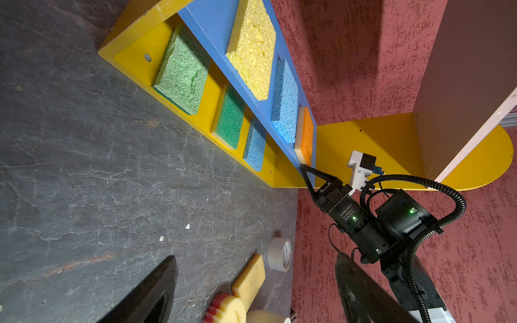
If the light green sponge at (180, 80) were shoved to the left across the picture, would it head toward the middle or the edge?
the edge
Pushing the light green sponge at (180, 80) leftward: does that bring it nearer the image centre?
no
